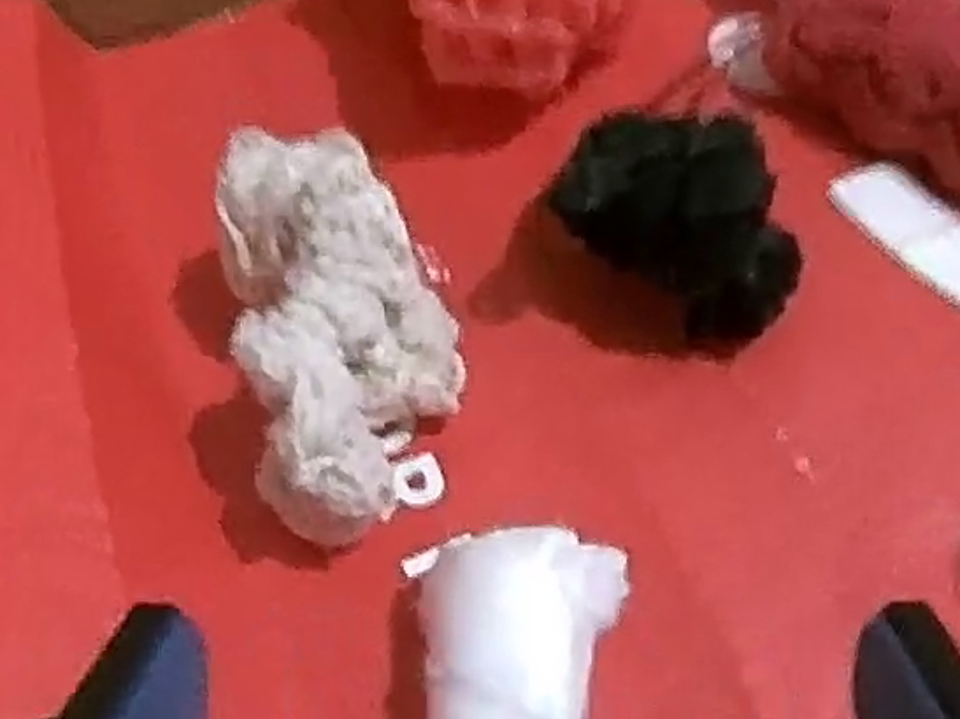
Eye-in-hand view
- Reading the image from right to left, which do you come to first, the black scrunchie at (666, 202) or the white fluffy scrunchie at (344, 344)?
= the black scrunchie
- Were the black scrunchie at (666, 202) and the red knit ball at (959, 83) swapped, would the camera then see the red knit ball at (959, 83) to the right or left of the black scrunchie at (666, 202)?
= left
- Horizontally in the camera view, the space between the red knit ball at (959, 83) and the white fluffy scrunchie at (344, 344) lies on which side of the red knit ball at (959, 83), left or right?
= left
